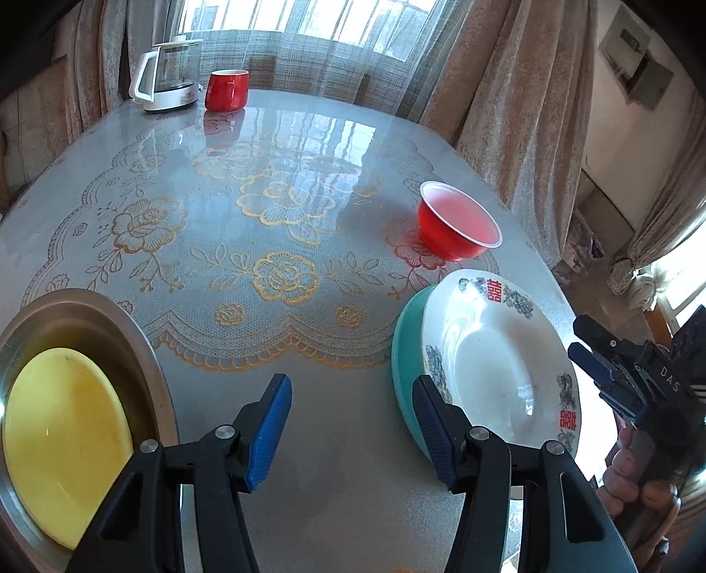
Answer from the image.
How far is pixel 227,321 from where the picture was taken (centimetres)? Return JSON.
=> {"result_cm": 18.3}
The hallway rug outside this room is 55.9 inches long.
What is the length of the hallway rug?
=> 55.9 inches
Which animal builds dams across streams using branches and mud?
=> Beavers build dams across streams using branches and mud.
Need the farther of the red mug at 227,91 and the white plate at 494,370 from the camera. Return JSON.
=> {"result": "red mug"}
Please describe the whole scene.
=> A table with a shiny, flower-patterned covering stands by a curtained window, with a kettle, a red mug, a red bowl, stacked plates and a metal basin on it. A yellow round item sits in the basin. Black gripper jaws with blue pads reach in from the bottom, and a hand holds another gripper device at the right.
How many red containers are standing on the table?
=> There are two red containers on the table.
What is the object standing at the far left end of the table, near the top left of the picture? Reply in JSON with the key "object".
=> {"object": "glass kettle"}
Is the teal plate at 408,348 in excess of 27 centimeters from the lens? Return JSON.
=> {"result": false}
